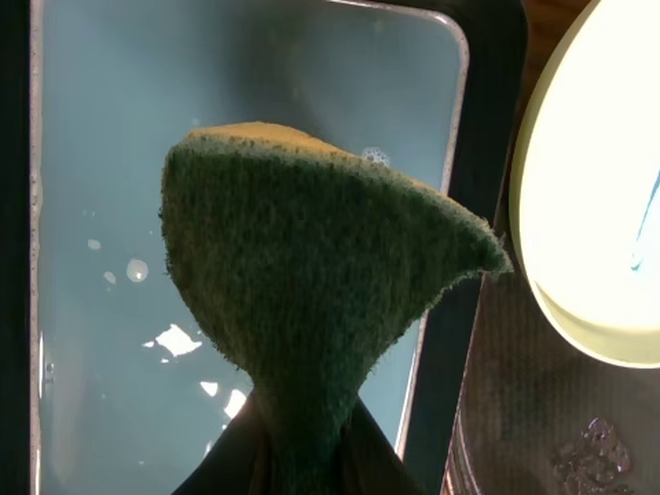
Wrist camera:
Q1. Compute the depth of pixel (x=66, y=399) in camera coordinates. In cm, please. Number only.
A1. 19.8

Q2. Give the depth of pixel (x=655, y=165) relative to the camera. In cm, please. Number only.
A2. 20.0

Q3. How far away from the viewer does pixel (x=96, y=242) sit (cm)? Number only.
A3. 18.6

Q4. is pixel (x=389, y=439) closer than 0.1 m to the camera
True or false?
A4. false

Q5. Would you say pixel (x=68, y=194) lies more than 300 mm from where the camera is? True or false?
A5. false

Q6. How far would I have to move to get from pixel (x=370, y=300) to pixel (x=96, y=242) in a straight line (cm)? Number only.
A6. 15.6

